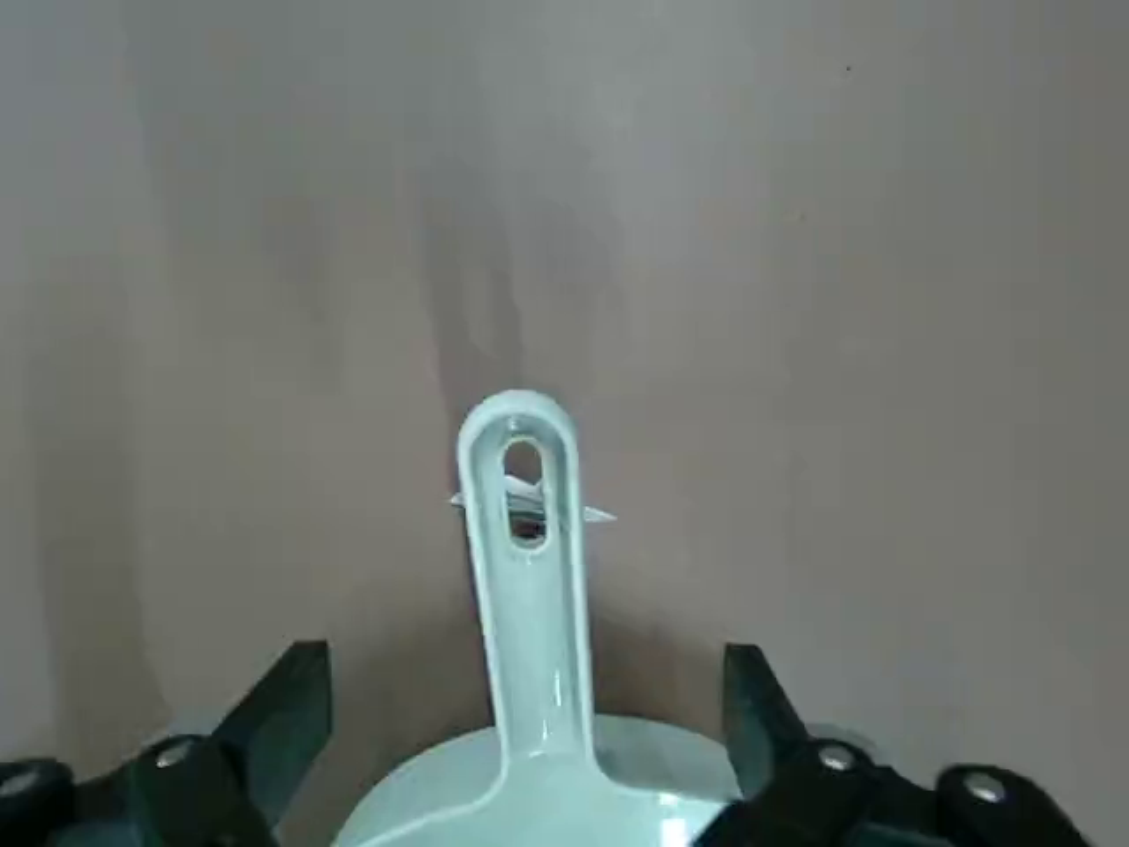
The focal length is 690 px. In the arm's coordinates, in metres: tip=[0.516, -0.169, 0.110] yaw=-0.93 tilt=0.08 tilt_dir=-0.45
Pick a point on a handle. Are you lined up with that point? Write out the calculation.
Handle: at (526, 581)
Spot straight below the gripper: (531, 586)
Gap right in the picture ≈ -0.002 m
Gap up in the picture ≈ 0.001 m
Picture right, in the arm's axes = (cos(yaw), sin(yaw)) = (cos(-0.93), sin(-0.93)) = (0.598, -0.802)
Picture up, in the arm's axes = (-sin(yaw), cos(yaw)) = (0.802, 0.598)
Move = gap right × picture right + gap up × picture up = -0.002 × (0.598, -0.802) + 0.001 × (0.802, 0.598) = (0.000, 0.002) m
Target = tip + move = (0.516, -0.169) + (0.000, 0.002) = (0.516, -0.167) m
Distance to move = √(0.000² + 0.002²) = 0.002 m
Lined up (within 0.02 m)? 0.002 < 0.02, so yes
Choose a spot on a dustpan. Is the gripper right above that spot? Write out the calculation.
Dustpan: at (561, 775)
Spot straight below the gripper: (531, 586)
Gap right in the picture ≈ 0.009 m
Gap up in the picture ≈ -0.068 m
Picture right, in the arm's axes = (cos(yaw), sin(yaw)) = (cos(-0.93), sin(-0.93)) = (0.598, -0.802)
Picture up, in the arm's axes = (-sin(yaw), cos(yaw)) = (0.802, 0.598)
Move = gap right × picture right + gap up × picture up = 0.009 × (0.598, -0.802) + (-0.068) × (0.802, 0.598) = (-0.049, -0.048) m
Target = tip + move = (0.516, -0.169) + (-0.049, -0.048) = (0.467, -0.217) m
Distance to move = √((-0.049)² + (-0.048)²) = 0.069 m
Lined up (within 0.02 m)? 0.069 ≥ 0.02, so no
